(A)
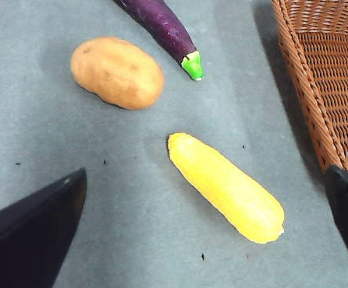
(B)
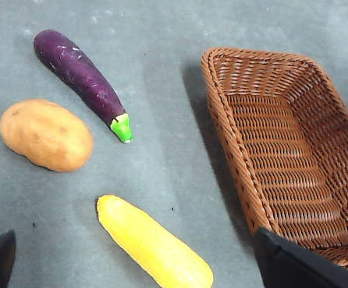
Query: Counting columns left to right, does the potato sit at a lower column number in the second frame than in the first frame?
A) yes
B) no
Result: A
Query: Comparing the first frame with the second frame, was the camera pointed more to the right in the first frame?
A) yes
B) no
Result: B
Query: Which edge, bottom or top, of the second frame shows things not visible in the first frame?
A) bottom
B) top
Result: B
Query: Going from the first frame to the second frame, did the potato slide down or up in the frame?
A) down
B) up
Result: A
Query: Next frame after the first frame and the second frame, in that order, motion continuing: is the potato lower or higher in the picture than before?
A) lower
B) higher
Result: A
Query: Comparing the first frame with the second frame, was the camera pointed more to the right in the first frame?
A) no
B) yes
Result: A
